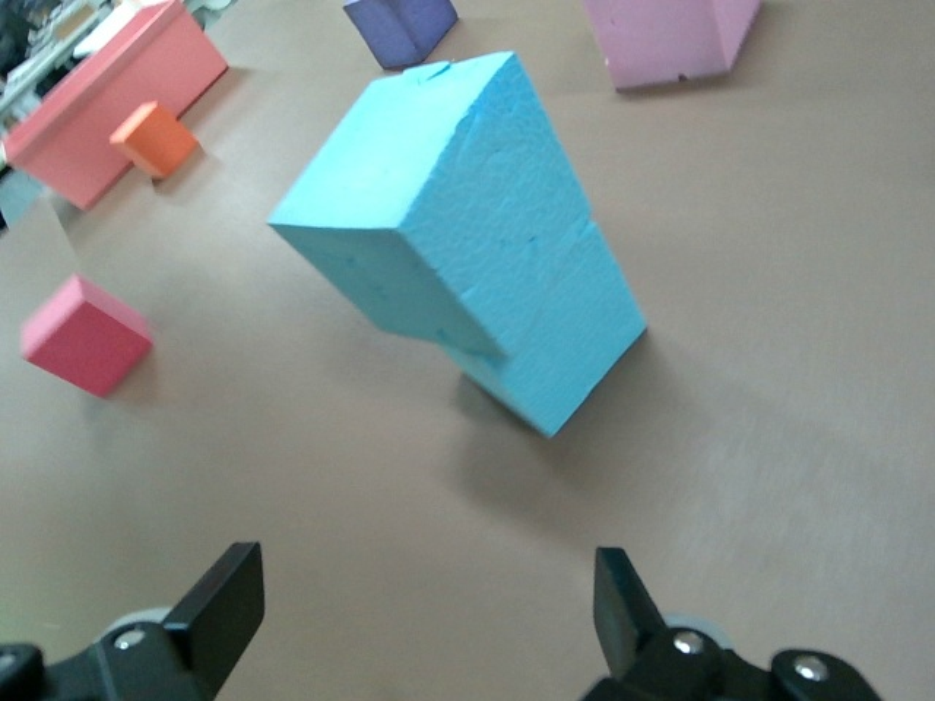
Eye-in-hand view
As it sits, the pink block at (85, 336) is 59 mm tall.
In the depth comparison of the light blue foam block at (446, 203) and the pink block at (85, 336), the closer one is the light blue foam block.
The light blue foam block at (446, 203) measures 82 mm across.
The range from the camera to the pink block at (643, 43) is 295 mm.
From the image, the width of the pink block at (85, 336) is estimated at 90 mm.
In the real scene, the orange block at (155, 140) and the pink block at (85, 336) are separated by 362 mm, point to point.
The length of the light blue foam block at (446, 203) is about 131 mm.
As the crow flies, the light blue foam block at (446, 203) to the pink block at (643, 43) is 221 mm.
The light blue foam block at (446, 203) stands 124 mm high.
